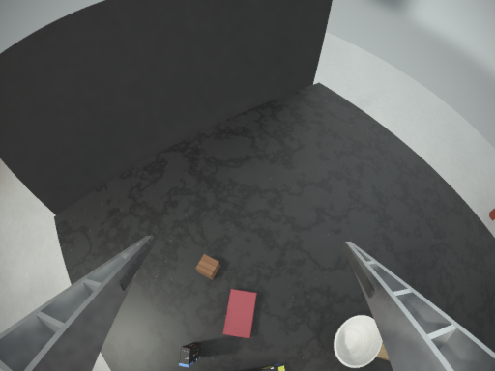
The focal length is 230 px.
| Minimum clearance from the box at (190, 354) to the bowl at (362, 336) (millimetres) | 238 mm |
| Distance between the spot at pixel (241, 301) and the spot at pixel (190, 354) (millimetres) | 146 mm |
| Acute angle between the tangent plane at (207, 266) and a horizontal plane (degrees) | 0° |
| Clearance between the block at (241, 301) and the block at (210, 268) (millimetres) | 44 mm |
